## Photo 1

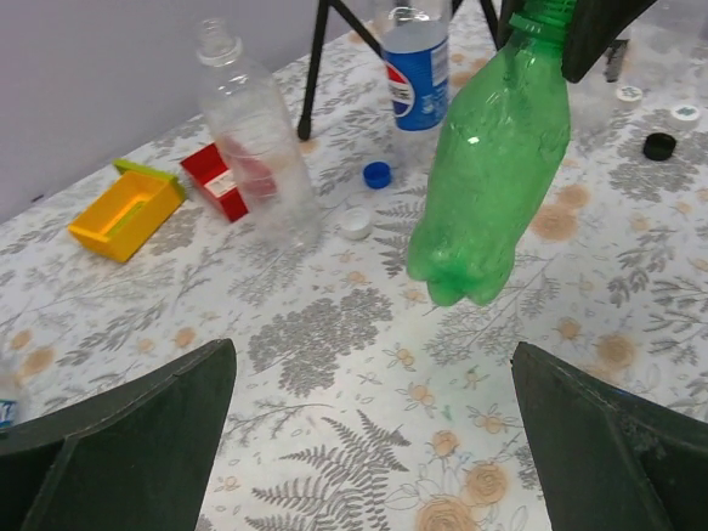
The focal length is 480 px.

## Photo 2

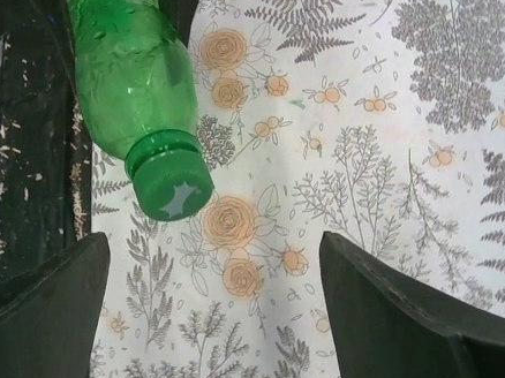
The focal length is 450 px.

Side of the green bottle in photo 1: right.
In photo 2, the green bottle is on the left.
